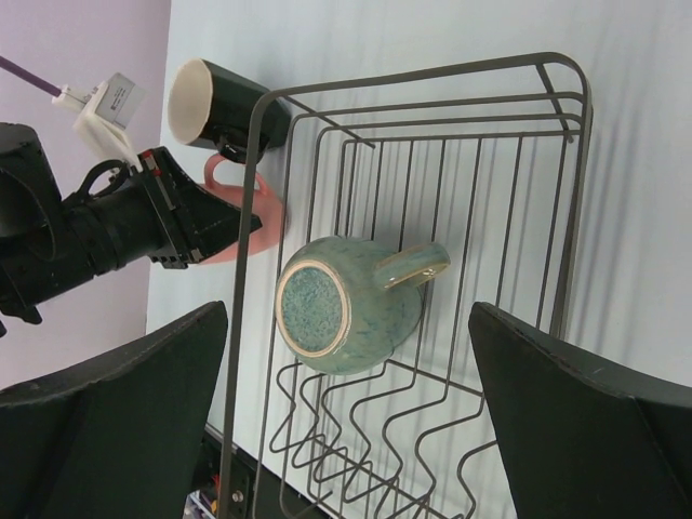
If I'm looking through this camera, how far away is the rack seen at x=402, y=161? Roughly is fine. Maybe 38 centimetres.
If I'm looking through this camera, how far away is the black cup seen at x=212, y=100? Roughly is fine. Maybe 39 centimetres.
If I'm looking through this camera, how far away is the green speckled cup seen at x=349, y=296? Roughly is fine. Maybe 28 centimetres.
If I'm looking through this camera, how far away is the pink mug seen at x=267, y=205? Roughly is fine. Maybe 44 centimetres.
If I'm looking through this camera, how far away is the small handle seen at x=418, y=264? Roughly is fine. Maybe 28 centimetres.
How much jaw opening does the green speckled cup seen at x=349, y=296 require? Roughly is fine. I'd put it at 11 centimetres.
